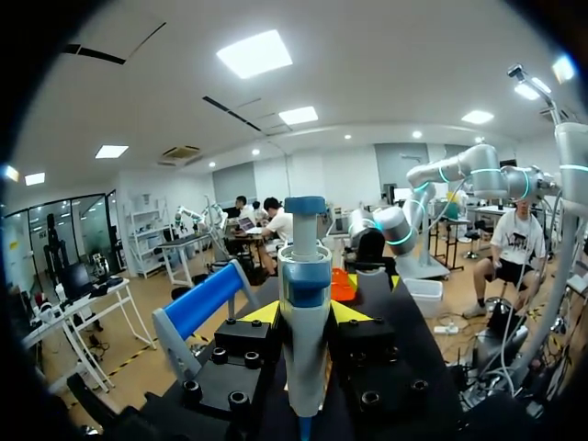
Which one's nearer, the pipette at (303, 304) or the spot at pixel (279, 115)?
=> The pipette at (303, 304)
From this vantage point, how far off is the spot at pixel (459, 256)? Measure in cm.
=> 257 centimetres
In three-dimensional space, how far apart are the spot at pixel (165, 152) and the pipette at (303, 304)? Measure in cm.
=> 446 centimetres
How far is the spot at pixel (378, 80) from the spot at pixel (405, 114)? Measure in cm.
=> 151 centimetres
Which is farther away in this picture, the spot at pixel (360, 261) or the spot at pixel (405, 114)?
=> The spot at pixel (405, 114)
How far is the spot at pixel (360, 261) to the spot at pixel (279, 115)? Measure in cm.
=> 309 centimetres
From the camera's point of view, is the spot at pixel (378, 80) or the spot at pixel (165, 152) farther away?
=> The spot at pixel (165, 152)
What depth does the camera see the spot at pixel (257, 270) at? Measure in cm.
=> 314 centimetres
